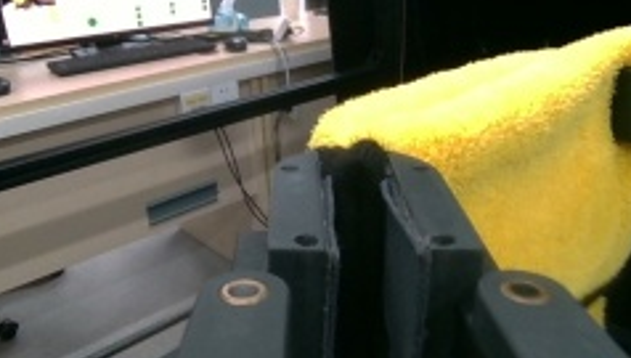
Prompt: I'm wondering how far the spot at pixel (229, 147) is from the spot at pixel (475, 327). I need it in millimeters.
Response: roughly 1526mm

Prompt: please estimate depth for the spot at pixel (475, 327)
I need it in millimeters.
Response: I'd estimate 69mm.

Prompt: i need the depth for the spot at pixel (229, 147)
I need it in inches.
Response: About 61.8in.

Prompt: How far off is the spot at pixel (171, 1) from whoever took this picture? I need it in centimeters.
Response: It's about 166.5cm away.

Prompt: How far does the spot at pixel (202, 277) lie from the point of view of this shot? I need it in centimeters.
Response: That's 188.7cm.

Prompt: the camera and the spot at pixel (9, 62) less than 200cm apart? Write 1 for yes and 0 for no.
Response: 1

